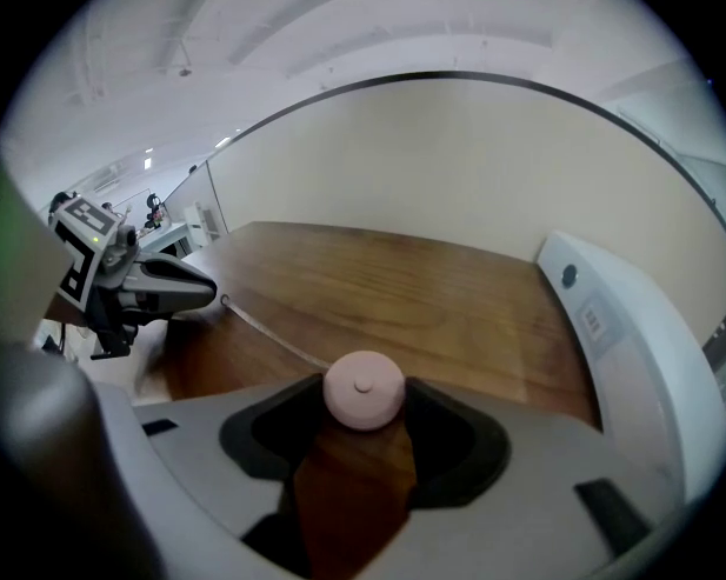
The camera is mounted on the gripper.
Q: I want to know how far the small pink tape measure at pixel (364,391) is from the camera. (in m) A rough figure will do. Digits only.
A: 0.09
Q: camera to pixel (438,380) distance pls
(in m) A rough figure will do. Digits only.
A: 0.11
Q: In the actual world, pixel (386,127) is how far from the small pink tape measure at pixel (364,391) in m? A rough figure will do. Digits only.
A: 0.33
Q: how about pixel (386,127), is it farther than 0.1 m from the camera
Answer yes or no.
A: Yes
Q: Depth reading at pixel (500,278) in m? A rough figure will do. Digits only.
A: 0.19
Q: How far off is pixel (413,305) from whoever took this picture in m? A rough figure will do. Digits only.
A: 0.17
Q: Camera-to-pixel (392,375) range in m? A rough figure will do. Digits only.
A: 0.10
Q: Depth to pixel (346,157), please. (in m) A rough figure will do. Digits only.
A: 0.27
